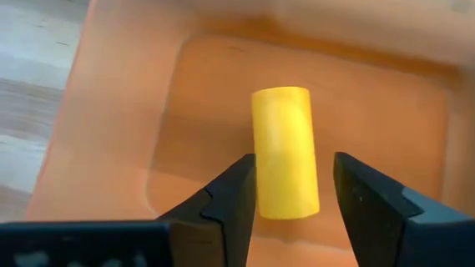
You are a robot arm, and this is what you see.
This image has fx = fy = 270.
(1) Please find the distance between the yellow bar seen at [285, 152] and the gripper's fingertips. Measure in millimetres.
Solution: 8
